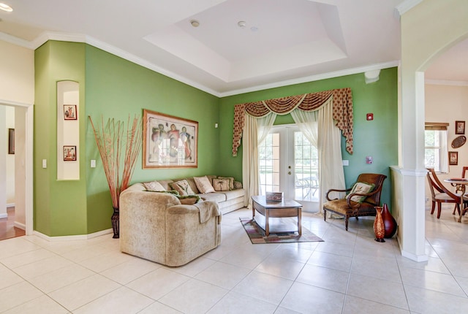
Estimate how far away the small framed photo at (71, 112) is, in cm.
367.4
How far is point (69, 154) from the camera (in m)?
3.660
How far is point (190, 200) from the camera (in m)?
3.068
